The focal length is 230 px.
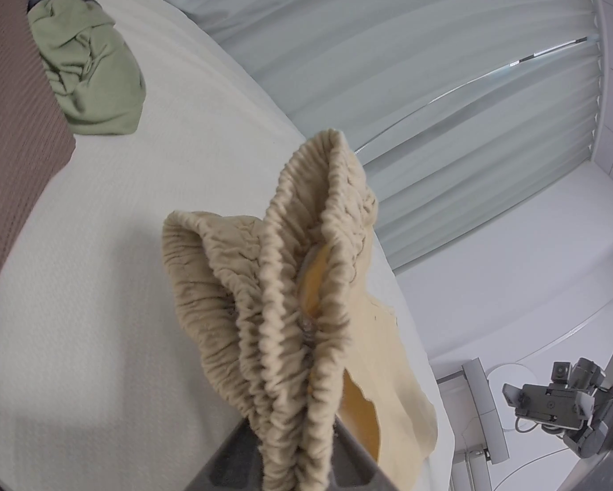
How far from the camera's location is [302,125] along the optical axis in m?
1.124

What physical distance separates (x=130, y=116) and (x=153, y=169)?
0.039 metres

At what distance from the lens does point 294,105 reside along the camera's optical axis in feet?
3.411

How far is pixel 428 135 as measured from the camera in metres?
1.218

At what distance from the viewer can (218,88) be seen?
33.3 centimetres

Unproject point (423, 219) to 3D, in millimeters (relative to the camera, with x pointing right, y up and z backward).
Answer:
(921, 221, -1729)

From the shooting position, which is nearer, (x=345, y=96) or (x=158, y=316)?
(x=158, y=316)

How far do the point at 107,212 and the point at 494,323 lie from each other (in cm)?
253.1

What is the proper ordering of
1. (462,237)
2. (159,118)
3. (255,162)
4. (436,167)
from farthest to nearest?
(462,237) → (436,167) → (255,162) → (159,118)

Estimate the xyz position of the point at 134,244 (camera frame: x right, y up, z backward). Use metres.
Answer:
(-0.083, 0.003, -0.095)

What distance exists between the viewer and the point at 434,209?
1665mm

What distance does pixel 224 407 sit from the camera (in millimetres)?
90

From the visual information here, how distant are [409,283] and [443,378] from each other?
1.051m

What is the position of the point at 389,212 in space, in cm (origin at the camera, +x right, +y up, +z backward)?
(61.1, 24.9, -167.4)

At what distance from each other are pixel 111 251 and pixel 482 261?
2432 mm

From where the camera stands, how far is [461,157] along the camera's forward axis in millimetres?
1363

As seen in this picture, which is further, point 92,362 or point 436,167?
point 436,167

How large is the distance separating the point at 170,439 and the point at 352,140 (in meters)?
1.345

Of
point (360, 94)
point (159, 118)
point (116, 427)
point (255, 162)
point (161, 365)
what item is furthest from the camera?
point (360, 94)

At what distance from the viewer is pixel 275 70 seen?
89.9 cm

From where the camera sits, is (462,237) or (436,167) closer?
(436,167)

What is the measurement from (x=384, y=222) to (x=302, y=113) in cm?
100.1

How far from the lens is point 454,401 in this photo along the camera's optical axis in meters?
1.780
